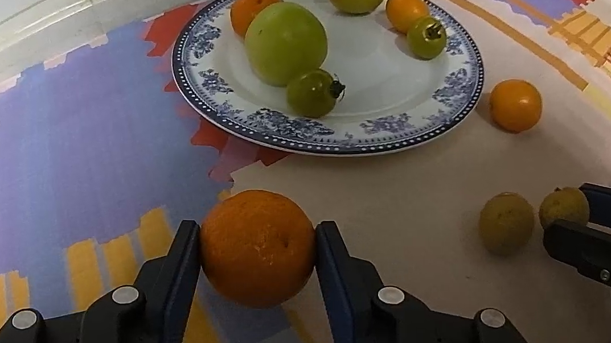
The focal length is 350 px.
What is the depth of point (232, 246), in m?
0.097
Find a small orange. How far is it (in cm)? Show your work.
Position in the image: (256, 236)
Edges: (200, 251), (314, 246)
Apparent span = √((314 − 200)² + (251 − 246)²) = 114 px
Physical span ≈ 3.5 cm
Depth = focal length × physical span ÷ apparent span = 350 × 3.5 ÷ 114 = 10.7 cm
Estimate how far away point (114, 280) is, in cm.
13.8
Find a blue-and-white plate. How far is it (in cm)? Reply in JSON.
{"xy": [398, 102], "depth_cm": 18.9}
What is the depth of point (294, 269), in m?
0.098
